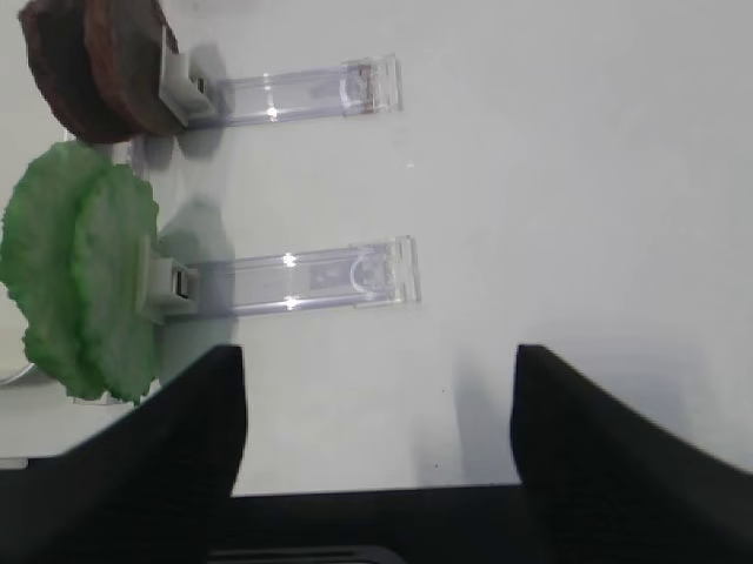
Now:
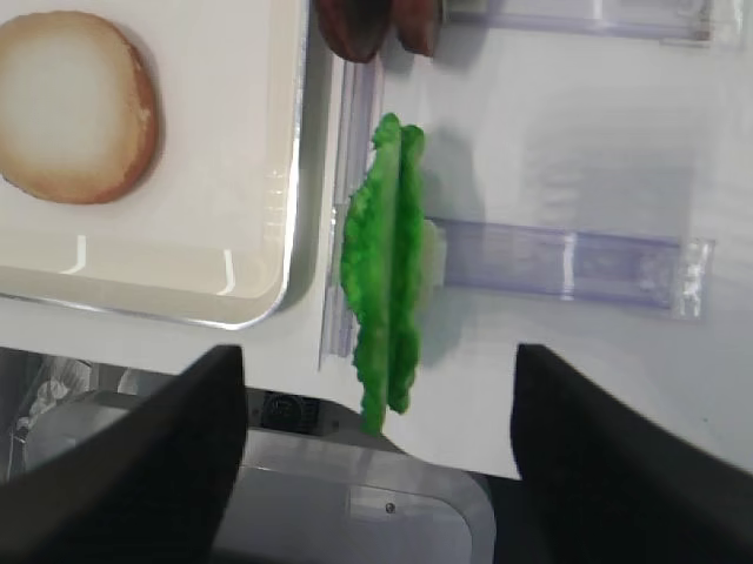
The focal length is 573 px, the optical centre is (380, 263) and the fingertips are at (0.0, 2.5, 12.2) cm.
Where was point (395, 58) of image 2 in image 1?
[157, 157]
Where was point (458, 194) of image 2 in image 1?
[211, 244]
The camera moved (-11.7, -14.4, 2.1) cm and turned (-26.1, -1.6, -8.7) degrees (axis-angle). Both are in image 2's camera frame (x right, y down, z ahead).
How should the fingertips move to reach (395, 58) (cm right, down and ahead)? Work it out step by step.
Same point in image 1: (157, 157)
Lens distortion: small
Without the rotation = (157, 157) rotated by (26.1, 1.6, 8.7) degrees = (170, -201)
Parallax in y = -201 - 58 = -259 px
Pixels from centre = -201 - 263 = -464 px
Depth = (focal length * move down - pixels from centre * move ahead) / parallax = (573 * (-14.4) - (-464) * 2.1) / (-259) = (-8251.2 - (-974.4)) / (-259) = -7276.8 / (-259) = 28.1 cm
Right of the camera = (x - centre x) * depth / focal length = (395 - 380) * 28.1 / 573 = 0.7 cm
Down from the camera = (y - centre y) * depth / focal length = (58 - 263) * 28.1 / 573 = -10.1 cm
Offset = (right, down, depth) - fingertips = (0.7, -10.1, 28.1) - (0.0, 2.5, 12.2) = (0.7, -12.6, 15.9) cm
Between the fingers? no
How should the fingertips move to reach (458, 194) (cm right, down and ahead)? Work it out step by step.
Same point in image 1: (211, 244)
Lens distortion: small
Without the rotation = (211, 244) rotated by (26.1, 1.6, 8.7) degrees = (233, -69)
Parallax in y = -69 - 194 = -263 px
Pixels from centre = -69 - 263 = -332 px
Depth = (focal length * move down - pixels from centre * move ahead) / parallax = (573 * (-14.4) - (-332) * 2.1) / (-263) = (-8251.2 - (-697.2)) / (-263) = -7554 / (-263) = 28.7 cm
Right of the camera = (x - centre x) * depth / focal length = (458 - 380) * 28.7 / 573 = 3.9 cm
Down from the camera = (y - centre y) * depth / focal length = (194 - 263) * 28.7 / 573 = -3.5 cm
Offset = (right, down, depth) - fingertips = (3.9, -3.5, 28.7) - (0.0, 2.5, 12.2) = (3.9, -6.0, 16.5) cm
Between the fingers? no
